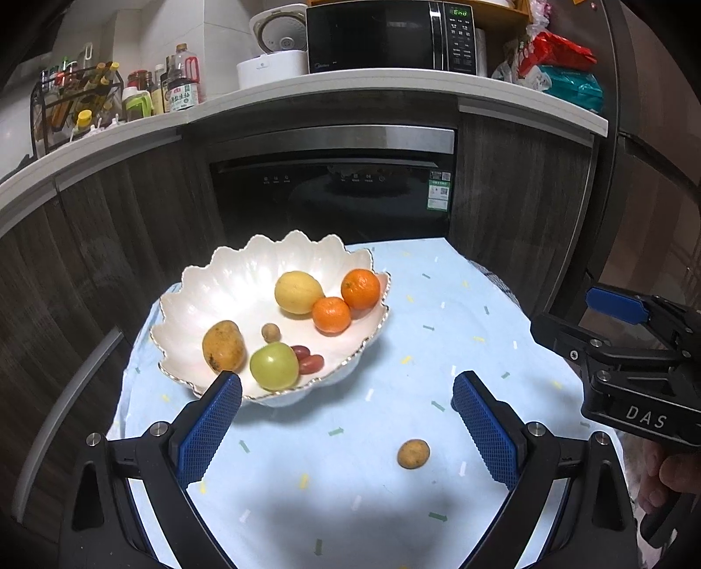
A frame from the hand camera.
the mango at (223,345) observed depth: 26 centimetres.
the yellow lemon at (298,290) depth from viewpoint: 31 centimetres.
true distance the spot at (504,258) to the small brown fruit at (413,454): 51 centimetres.
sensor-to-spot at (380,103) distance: 41 centimetres.
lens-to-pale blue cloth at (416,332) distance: 32 centimetres.
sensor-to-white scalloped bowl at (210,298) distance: 34 centimetres.
